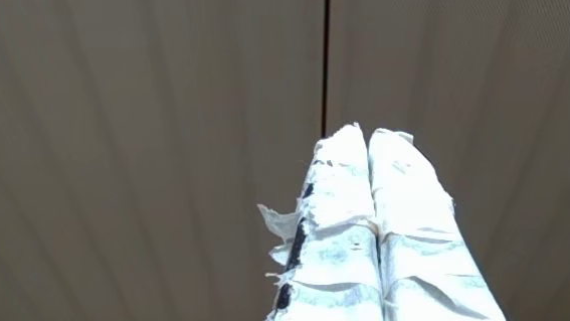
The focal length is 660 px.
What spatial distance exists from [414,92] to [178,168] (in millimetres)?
177

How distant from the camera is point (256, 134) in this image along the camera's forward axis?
17.53 inches

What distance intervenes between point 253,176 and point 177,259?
0.462 ft

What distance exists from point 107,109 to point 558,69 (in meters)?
0.285

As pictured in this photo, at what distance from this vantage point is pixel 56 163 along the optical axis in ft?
1.545

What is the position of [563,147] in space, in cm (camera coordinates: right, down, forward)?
(19.9, -0.9, 46.0)

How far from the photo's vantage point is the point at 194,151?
0.461m

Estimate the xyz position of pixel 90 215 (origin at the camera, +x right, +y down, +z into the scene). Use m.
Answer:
(-0.153, 0.044, 0.523)

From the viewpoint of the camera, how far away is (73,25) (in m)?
0.372

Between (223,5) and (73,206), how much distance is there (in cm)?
23.3

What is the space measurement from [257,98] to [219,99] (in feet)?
0.079

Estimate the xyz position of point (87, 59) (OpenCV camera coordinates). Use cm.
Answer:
(-11.5, -5.9, 39.2)

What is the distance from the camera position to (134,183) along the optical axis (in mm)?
491

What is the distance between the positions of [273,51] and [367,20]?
0.058 m

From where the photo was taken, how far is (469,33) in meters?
0.377

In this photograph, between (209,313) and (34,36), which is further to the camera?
(209,313)

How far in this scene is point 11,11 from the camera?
365 mm

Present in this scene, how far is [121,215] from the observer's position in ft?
1.715

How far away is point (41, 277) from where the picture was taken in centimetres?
60.6
